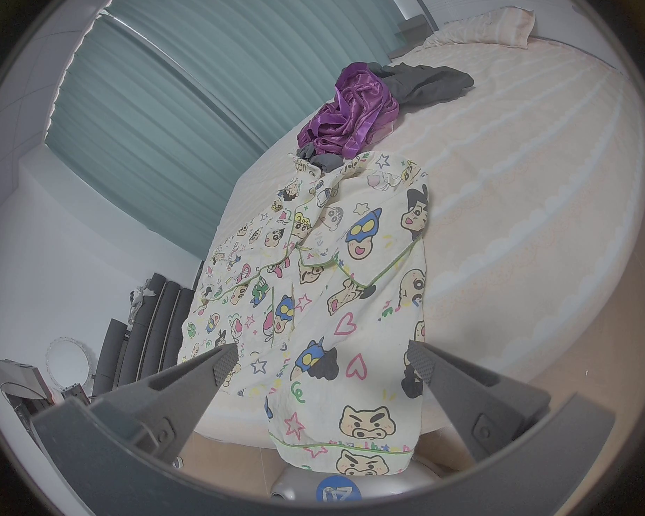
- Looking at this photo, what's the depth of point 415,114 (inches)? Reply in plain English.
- Point 415,114 has a depth from the camera of 11.5 in.
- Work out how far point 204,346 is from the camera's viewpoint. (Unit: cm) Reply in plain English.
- The depth of point 204,346 is 31.7 cm.
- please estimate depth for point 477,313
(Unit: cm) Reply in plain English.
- The camera is separated from point 477,313 by 11.1 cm.
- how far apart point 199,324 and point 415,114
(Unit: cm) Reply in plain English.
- The segment joining point 199,324 and point 415,114 has a length of 69.0 cm.
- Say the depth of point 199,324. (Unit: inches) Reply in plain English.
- Point 199,324 is at a depth of 15.0 in.
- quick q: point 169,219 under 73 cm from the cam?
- no
